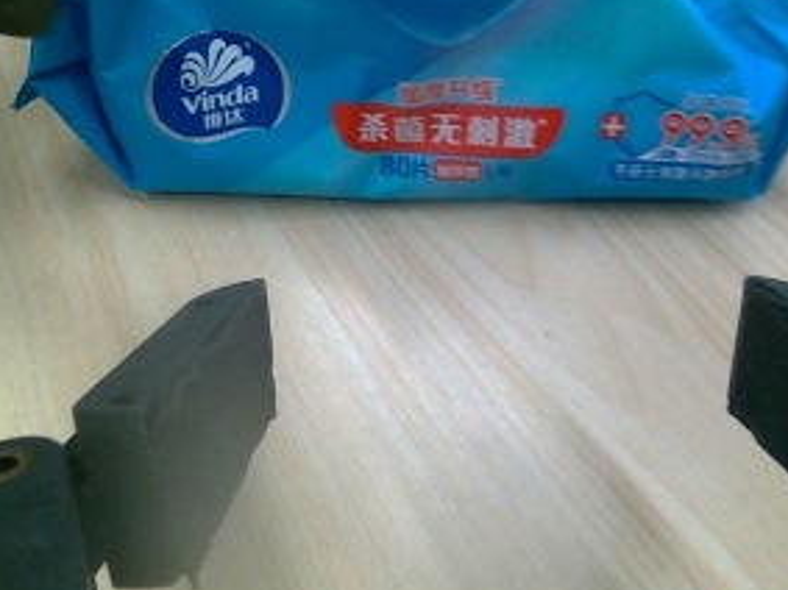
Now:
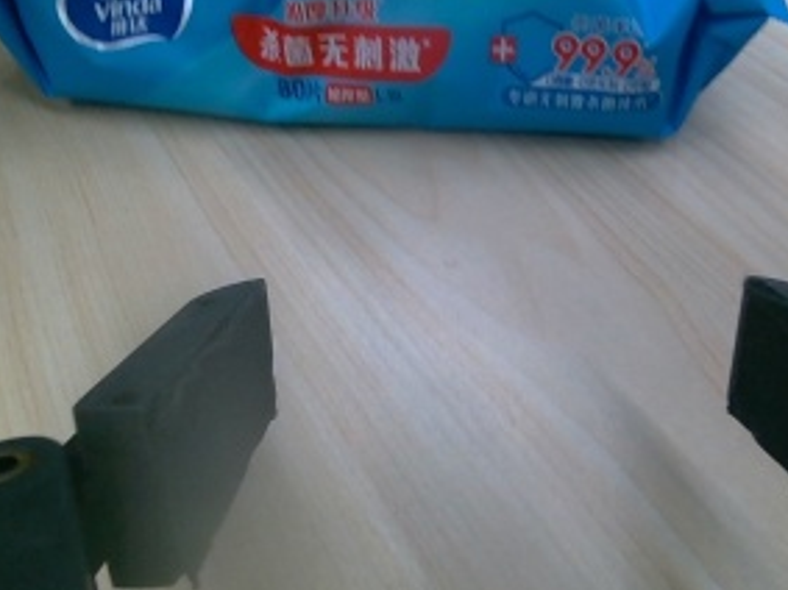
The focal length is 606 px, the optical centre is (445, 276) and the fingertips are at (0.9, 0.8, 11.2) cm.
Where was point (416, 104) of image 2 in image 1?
[523, 178]
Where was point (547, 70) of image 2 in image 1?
[654, 145]
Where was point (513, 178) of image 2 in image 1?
[600, 246]
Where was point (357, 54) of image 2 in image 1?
[471, 132]
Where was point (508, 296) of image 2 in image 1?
[605, 367]
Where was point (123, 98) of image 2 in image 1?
[215, 187]
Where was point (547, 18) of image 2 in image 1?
[658, 97]
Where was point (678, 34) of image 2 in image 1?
[777, 110]
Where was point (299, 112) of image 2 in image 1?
[402, 188]
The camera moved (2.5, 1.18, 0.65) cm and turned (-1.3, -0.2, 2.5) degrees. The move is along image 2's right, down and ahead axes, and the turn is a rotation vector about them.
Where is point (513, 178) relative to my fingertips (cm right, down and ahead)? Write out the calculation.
Same point in image 1: (600, 246)
Lens distortion: small
With the camera's turn undone = (600, 246) rotated by (1.3, 0.2, -2.5) degrees = (601, 225)
Parallax in x = 601 - 513 = 88 px
Pixels from centre = 601 - 445 = 156 px
Depth = (focal length · move right - pixels from centre · move ahead) / parallax = (606 · 2.5 - 156 · 0.65) / 88 = (1515 - 101.4) / 88 = 1413.6 / 88 = 16.1 cm
Right of the camera = (x - centre x) · depth / focal length = (513 - 445) · 16.1 / 606 = 1.8 cm
Down from the camera = (y - centre y) · depth / focal length = (178 - 276) · 16.1 / 606 = -2.6 cm
Offset = (right, down, depth) - fingertips = (1.8, -2.6, 16.1) - (0.9, 0.8, 11.2) = (0.9, -3.4, 4.9) cm
Would closing now pinch that exact spot? no
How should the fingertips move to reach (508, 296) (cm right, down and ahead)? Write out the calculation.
Same point in image 1: (605, 367)
Lens distortion: small
With the camera's turn undone = (605, 367) rotated by (1.3, 0.2, -2.5) degrees = (610, 346)
Parallax in x = 610 - 508 = 102 px
Pixels from centre = 610 - 445 = 165 px
Depth = (focal length · move right - pixels from centre · move ahead) / parallax = (606 · 2.5 - 165 · 0.65) / 102 = (1515 - 107.25) / 102 = 1407.75 / 102 = 13.8 cm
Right of the camera = (x - centre x) · depth / focal length = (508 - 445) · 13.8 / 606 = 1.4 cm
Down from the camera = (y - centre y) · depth / focal length = (296 - 276) · 13.8 / 606 = 0.5 cm
Offset = (right, down, depth) - fingertips = (1.4, 0.5, 13.8) - (0.9, 0.8, 11.2) = (0.5, -0.3, 2.6) cm
Would closing now pinch that exact spot? no
